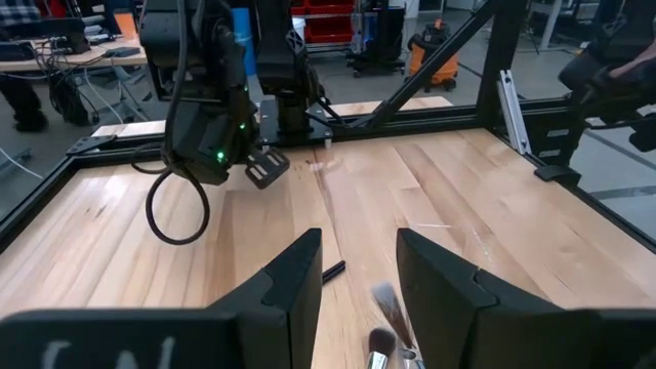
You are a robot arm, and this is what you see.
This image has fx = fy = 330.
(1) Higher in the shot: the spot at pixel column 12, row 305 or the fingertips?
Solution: In the shot, the fingertips appear higher than the spot at pixel column 12, row 305.
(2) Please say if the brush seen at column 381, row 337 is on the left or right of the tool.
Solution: Right, as far as I can tell.
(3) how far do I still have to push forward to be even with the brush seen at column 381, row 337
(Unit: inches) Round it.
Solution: The brush seen at column 381, row 337 is 5 in ahead.
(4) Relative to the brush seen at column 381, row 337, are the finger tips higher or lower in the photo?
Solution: In the photo, the finger tips appear higher than the brush seen at column 381, row 337.
